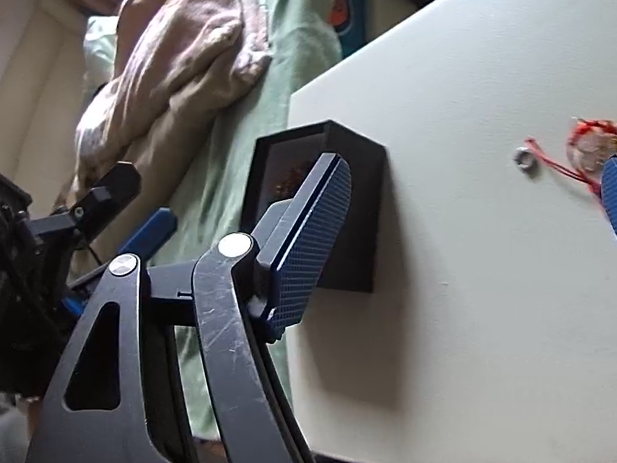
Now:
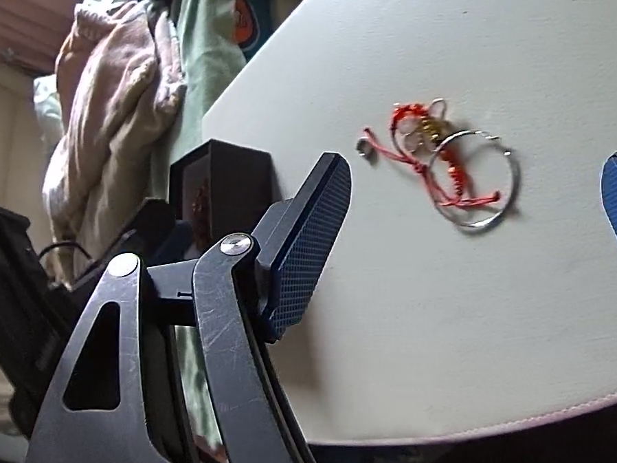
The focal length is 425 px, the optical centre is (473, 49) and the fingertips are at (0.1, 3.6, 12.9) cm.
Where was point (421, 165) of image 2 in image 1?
[597, 185]
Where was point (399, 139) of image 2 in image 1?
[576, 155]
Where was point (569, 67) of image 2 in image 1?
out of view
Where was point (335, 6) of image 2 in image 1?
[493, 6]
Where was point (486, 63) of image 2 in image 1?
out of view
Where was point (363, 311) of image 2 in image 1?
[486, 338]
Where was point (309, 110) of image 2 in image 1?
[450, 109]
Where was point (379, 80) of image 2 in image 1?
[551, 91]
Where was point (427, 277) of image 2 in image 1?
[582, 305]
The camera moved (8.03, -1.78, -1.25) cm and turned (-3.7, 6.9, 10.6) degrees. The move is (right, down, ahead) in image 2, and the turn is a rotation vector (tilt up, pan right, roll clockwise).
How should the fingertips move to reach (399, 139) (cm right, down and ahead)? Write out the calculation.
Same point in image 1: (576, 155)
Lens distortion: small
Without the rotation = (576, 155) rotated by (3.7, -6.9, -10.6) degrees = (537, 109)
Disparity in x = 537 - 399 = 138 px
Pixels from centre = 537 - 473 = 64 px
Depth = (focal length * move right - pixels from centre * move ahead) / disparity = (425 * 8.03 - 64 * (-1.25)) / 138 = (3412.75 - (-80)) / 138 = 3492.75 / 138 = 25.3 cm
Right of the camera: about -4.5 cm
Down from the camera: about 5.5 cm
From the fingertips = (right, down, depth) - fingertips = (-4.5, 5.5, 25.3) - (0.1, 3.6, 12.9) = (-4.6, 1.9, 12.4) cm
Would closing now pinch that exact spot? no
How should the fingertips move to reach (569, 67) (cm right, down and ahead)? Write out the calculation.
Same point in image 1: out of view, so can't triangulate
Depth by eye: about 20.3 cm
Right of the camera = (x - centre x) * depth / focal length = (569 - 473) * 20.3 / 425 = 4.6 cm
Down from the camera = (y - centre y) * depth / focal length = (67 - 49) * 20.3 / 425 = 0.9 cm
From the fingertips = (right, down, depth) - fingertips = (4.6, 0.9, 20.3) - (0.1, 3.6, 12.9) = (4.5, -2.7, 7.4) cm
Would closing now pinch that exact spot? no
